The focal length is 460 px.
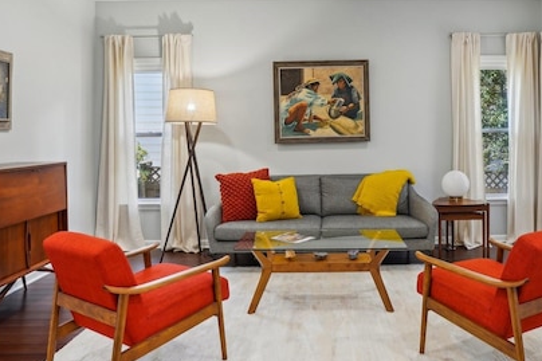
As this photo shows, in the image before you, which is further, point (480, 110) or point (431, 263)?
point (480, 110)

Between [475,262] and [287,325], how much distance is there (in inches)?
51.0

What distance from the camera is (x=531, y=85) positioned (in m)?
4.64

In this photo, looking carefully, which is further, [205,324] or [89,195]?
[89,195]

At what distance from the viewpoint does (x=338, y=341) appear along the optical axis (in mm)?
2875

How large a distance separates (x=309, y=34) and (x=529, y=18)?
8.21 ft

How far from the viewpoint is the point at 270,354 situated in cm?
278

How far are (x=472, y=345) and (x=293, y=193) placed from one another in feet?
7.90

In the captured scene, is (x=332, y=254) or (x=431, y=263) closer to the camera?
(x=431, y=263)

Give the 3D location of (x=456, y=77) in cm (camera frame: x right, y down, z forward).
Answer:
(206, -114, 480)

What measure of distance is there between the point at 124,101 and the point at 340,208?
2639mm

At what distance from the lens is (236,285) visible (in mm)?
4062

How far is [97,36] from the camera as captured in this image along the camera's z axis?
5298 millimetres

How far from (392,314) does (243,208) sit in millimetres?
1942

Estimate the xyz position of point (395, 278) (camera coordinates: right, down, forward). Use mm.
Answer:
(1087, 849, 3969)

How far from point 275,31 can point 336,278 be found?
276 centimetres

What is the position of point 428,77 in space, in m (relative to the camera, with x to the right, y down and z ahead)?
(1.78, -1.16, 4.92)

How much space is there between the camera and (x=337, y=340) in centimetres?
290

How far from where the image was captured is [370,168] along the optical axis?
5.09 meters

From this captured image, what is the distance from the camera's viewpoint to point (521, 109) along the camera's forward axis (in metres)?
4.69

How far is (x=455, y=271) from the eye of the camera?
237 centimetres

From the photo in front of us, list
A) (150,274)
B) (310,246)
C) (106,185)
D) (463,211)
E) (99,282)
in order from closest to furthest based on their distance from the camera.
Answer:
1. (99,282)
2. (150,274)
3. (310,246)
4. (463,211)
5. (106,185)

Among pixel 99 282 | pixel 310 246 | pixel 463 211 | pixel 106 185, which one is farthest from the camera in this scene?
pixel 106 185
